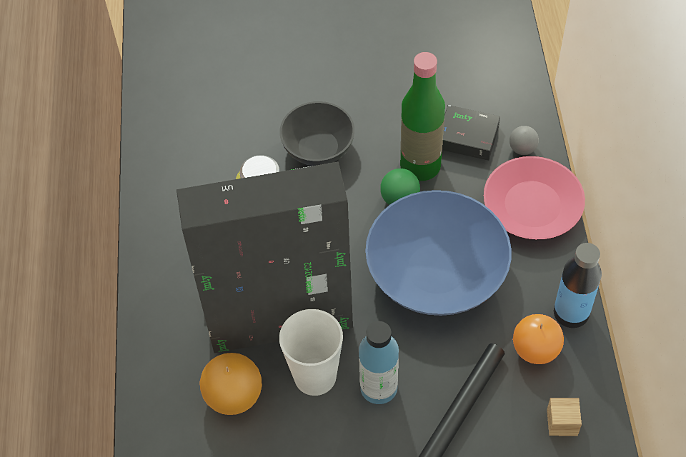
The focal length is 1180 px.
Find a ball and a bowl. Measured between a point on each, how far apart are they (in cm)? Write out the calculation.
Ball: pixel (524, 140), depth ≈ 171.7 cm
Bowl: pixel (438, 252), depth ≈ 165.8 cm
Offset across the image ≈ 20.7 cm
Depth offset = 171.7 - 165.8 = 5.9 cm
Total distance = √(offset across the image² + depth offset²) = √(20.7² + 5.9²) = 21.5 cm
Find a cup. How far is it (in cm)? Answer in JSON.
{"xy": [312, 346], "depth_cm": 155.2}
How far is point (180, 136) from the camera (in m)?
1.79
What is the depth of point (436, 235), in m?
1.67
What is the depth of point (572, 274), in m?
1.50
